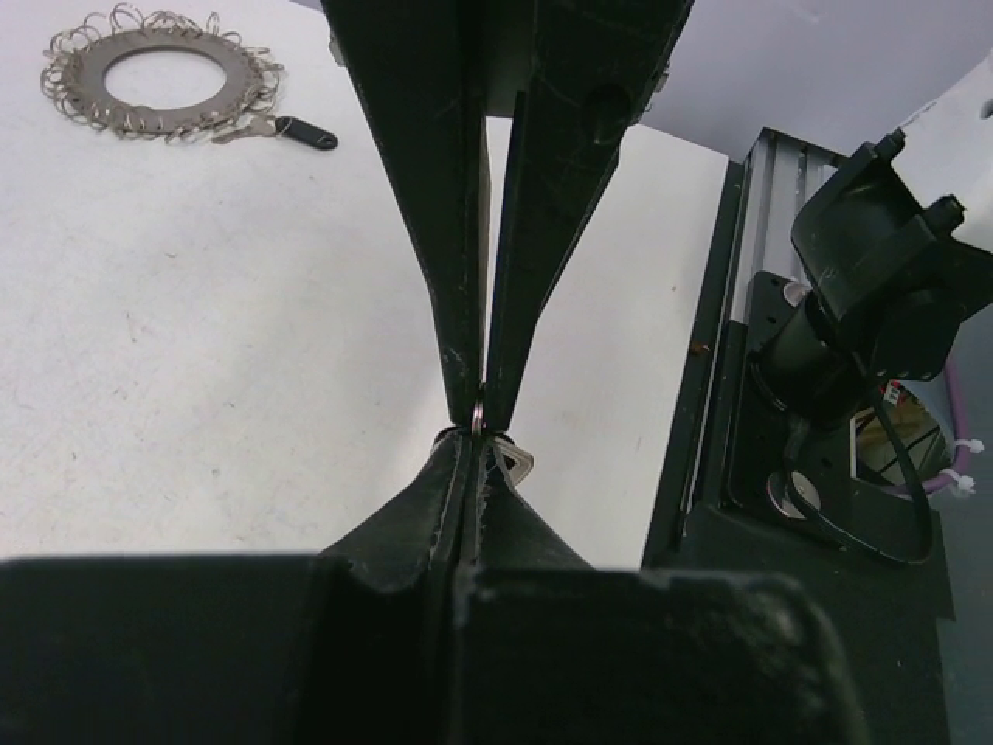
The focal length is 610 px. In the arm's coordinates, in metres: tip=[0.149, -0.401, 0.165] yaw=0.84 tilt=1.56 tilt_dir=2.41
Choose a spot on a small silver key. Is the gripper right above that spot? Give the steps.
Small silver key: at (259, 124)
Spot straight below the gripper: (472, 449)
Gap right in the picture ≈ -0.151 m
Gap up in the picture ≈ 0.344 m
Picture right, in the arm's axes = (cos(yaw), sin(yaw)) = (cos(0.84), sin(0.84)) = (0.667, 0.745)
Picture up, in the arm's axes = (-sin(yaw), cos(yaw)) = (-0.745, 0.667)
Move = gap right * picture right + gap up * picture up = -0.151 * (0.667, 0.745) + 0.344 * (-0.745, 0.667) = (-0.357, 0.117) m
Target = tip + move = (0.149, -0.401) + (-0.357, 0.117) = (-0.208, -0.284) m
Distance to move = sqrt((-0.357)^2 + 0.117^2) = 0.376 m
Lined up (within 0.02 m)? 0.376 >= 0.02, so no
